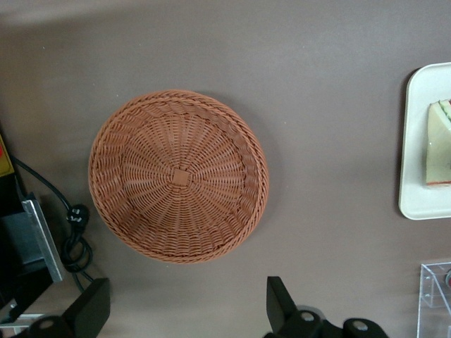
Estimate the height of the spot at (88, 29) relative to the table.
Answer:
0.0 cm
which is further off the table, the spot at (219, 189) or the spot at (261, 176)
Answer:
The spot at (261, 176)
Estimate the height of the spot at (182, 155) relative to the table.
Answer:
1.9 cm
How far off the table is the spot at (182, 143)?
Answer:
1.9 cm
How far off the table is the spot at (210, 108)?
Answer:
5.9 cm
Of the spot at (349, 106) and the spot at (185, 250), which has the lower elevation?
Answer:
The spot at (349, 106)
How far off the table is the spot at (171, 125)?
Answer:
1.6 cm
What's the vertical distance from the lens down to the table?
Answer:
47.1 cm
